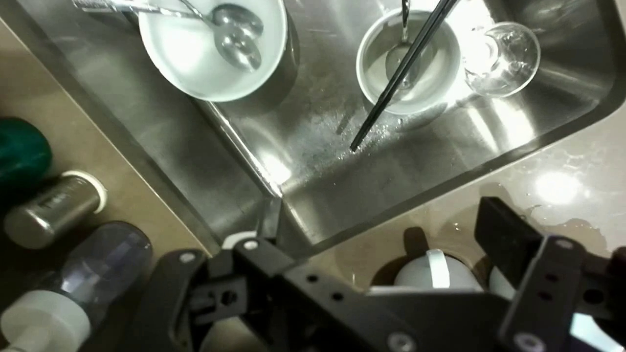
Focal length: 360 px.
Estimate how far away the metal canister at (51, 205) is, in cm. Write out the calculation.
True span ≈ 4.1 cm
Edge pixels: (42, 191), (68, 230)
Span in the image = √((68 − 42)² + (230 − 191)²) = 47 px
Distance from the camera = focal length × true span ÷ span in the image = 360 × 4.1 ÷ 47 = 31.4 cm
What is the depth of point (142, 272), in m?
0.367
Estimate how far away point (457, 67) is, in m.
0.377
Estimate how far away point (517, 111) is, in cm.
44.3
